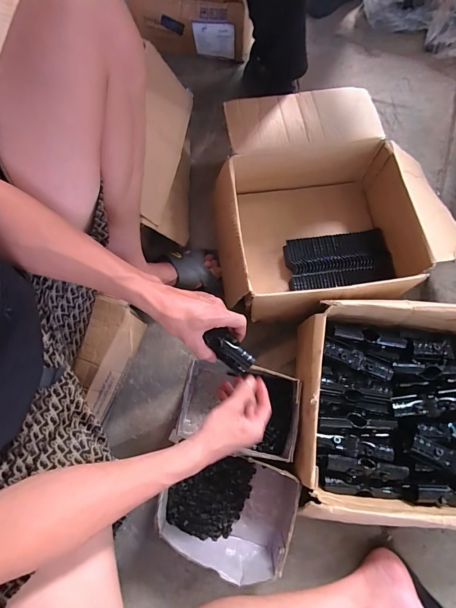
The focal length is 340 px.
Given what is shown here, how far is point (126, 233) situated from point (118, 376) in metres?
0.242

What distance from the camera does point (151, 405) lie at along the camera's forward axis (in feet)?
2.113

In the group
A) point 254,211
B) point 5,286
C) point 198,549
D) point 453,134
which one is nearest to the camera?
point 5,286

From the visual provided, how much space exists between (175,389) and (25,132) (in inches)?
18.41

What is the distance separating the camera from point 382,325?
2.076 ft

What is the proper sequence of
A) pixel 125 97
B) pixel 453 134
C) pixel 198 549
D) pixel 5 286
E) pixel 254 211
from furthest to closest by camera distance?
pixel 453 134
pixel 254 211
pixel 198 549
pixel 125 97
pixel 5 286

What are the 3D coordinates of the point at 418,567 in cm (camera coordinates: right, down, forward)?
(31.7, 43.8, 56.3)

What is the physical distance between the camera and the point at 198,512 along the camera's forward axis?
56.6 centimetres

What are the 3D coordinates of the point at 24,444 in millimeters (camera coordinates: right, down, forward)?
(-247, 170, 409)

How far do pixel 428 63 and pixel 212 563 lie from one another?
3.983ft

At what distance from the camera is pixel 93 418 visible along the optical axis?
1.562ft

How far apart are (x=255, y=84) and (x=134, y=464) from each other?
2.754 feet

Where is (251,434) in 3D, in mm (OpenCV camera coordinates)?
(32, 178, 461)

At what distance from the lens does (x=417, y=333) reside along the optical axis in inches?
24.34

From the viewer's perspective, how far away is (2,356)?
341 millimetres

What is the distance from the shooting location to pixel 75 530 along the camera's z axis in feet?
1.141

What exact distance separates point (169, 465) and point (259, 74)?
0.829 m

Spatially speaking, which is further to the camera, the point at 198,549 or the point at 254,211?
the point at 254,211

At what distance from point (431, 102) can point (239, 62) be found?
19.61 inches

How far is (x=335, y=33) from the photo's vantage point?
911mm

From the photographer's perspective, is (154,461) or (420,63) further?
(420,63)

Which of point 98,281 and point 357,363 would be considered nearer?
point 98,281

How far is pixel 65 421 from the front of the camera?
0.445m
